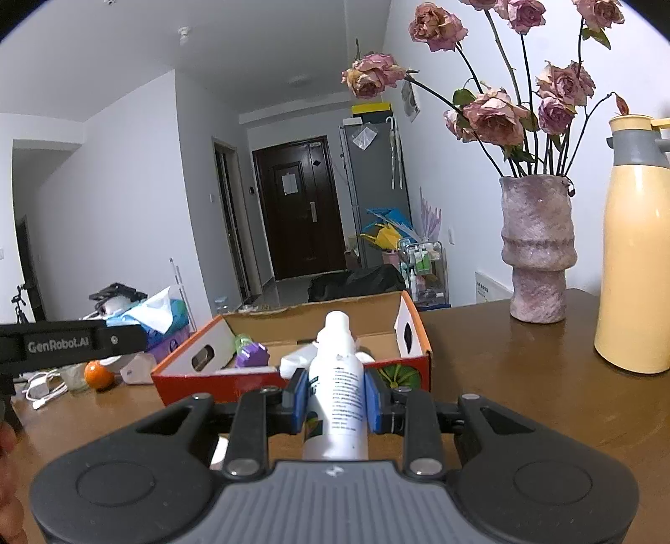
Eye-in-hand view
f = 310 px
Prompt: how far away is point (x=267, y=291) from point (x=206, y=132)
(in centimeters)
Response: 226.5 cm

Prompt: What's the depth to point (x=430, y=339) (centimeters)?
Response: 47.1 cm

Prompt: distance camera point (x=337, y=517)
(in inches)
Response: 1.7 in

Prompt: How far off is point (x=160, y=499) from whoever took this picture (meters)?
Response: 0.041 m

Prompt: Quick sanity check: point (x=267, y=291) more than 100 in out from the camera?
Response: yes

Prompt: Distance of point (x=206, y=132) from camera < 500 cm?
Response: yes

